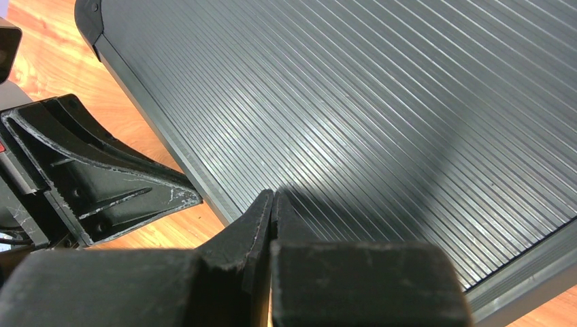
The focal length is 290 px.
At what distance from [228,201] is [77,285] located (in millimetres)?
134

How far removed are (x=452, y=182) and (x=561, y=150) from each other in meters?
0.036

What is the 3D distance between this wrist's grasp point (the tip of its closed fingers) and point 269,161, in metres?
0.019

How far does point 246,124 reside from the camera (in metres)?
0.159

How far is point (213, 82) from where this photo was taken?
6.63 inches

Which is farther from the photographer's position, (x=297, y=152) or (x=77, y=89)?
(x=77, y=89)

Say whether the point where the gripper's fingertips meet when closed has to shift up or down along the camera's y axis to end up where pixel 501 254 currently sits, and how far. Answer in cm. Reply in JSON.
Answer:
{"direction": "down", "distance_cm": 1.7}

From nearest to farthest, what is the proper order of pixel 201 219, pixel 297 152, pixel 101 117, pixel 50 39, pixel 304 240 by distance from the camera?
pixel 304 240 → pixel 297 152 → pixel 201 219 → pixel 101 117 → pixel 50 39

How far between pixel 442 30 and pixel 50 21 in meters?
0.518

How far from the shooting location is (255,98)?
15.6 centimetres

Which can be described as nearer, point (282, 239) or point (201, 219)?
point (282, 239)

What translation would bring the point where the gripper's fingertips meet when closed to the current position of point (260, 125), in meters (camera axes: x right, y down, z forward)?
(-0.007, -0.038, 0.007)

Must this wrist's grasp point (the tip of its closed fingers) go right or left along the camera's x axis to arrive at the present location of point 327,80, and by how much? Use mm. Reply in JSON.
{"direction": "right", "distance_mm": 26}

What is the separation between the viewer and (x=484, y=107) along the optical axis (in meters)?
0.113

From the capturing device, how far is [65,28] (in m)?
0.397

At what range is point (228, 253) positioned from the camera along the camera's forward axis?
2.81 inches

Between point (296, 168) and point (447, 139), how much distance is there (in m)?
0.068

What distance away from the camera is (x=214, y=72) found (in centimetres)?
16.8

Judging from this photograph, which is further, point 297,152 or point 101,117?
point 101,117

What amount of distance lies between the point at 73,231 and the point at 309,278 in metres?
0.222

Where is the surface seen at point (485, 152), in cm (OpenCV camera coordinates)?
(7.8, -0.3, 11.2)

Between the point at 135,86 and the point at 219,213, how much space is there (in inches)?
4.17

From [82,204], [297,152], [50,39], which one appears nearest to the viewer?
[297,152]

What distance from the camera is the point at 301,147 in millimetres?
146

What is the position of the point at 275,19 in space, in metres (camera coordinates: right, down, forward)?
(-0.005, -0.074, 0.151)

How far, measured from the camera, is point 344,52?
0.136 metres

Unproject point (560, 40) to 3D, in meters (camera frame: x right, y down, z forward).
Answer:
(0.097, -0.043, 0.103)
